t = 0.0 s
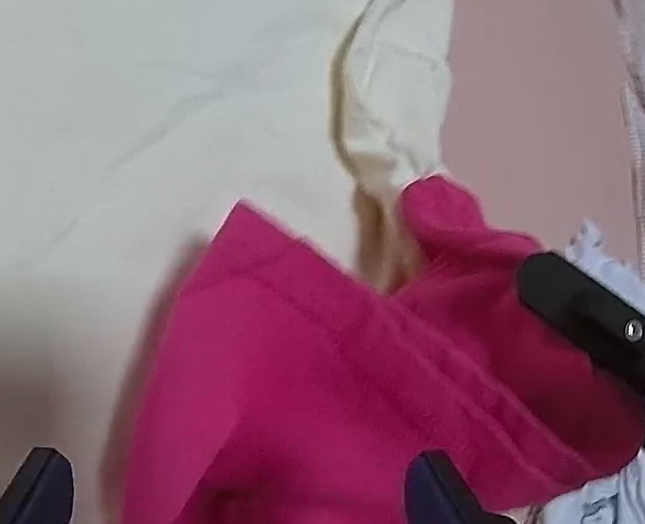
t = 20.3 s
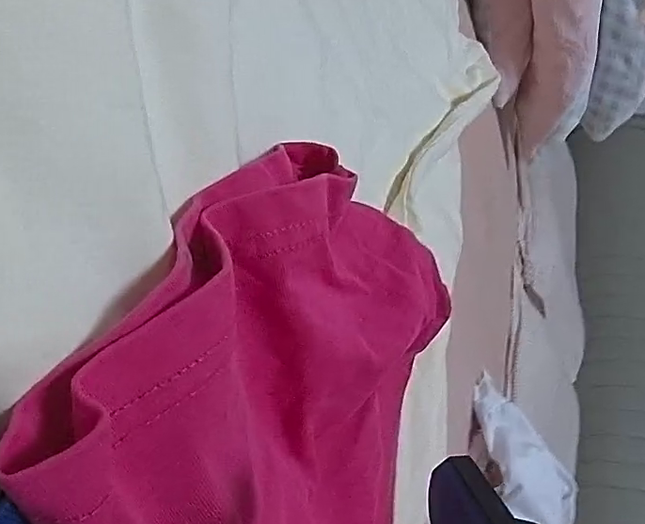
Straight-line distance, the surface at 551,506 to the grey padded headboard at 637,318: 77.2 cm.
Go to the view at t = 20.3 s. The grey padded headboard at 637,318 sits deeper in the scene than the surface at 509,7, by 46.3 cm.
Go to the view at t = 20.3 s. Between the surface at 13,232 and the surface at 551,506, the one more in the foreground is the surface at 13,232.
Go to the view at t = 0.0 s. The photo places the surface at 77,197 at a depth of 16.8 cm.
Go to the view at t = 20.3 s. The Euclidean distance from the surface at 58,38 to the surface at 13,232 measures 4.5 cm.
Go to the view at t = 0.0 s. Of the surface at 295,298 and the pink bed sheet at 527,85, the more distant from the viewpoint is the pink bed sheet at 527,85.
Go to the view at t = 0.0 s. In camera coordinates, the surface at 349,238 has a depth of 24.8 cm.
